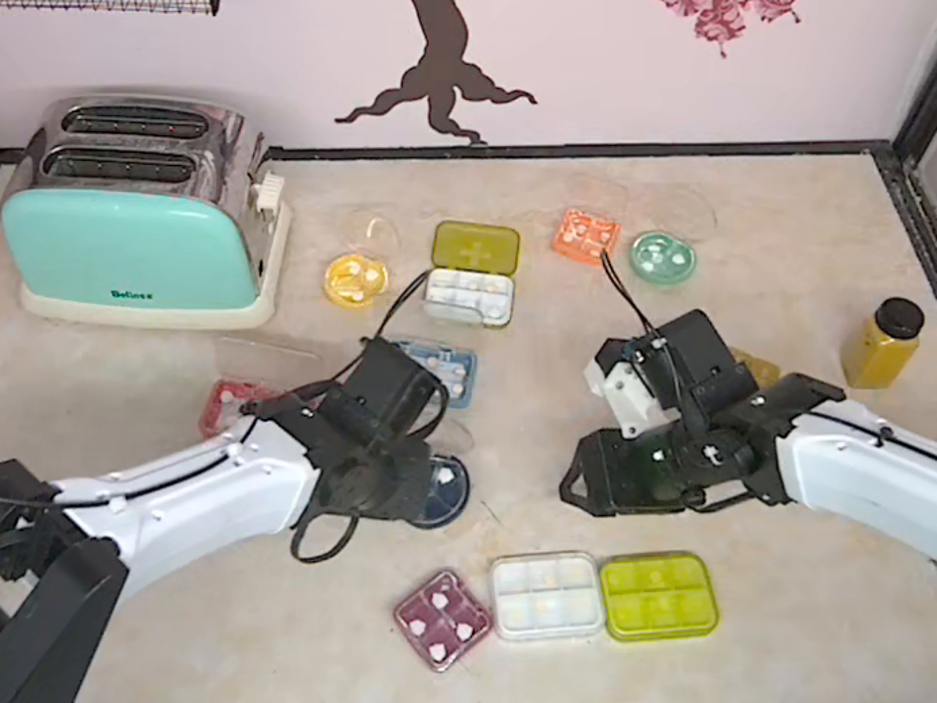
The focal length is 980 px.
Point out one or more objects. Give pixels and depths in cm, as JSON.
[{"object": "olive lid pillbox back", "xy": [471, 277], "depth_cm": 110.3}, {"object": "mint green toaster", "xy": [145, 212], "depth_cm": 97.8}, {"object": "yellow round pillbox", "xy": [356, 281], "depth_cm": 109.6}, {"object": "green round pillbox", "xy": [659, 257], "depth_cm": 112.7}]
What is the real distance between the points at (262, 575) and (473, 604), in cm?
19.4
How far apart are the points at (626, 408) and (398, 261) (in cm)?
37.0
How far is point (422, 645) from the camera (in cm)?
84.8
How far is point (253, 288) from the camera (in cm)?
102.9
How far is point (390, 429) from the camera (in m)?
0.726
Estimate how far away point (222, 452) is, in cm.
58.3
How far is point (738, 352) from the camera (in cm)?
102.9
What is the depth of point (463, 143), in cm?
126.6
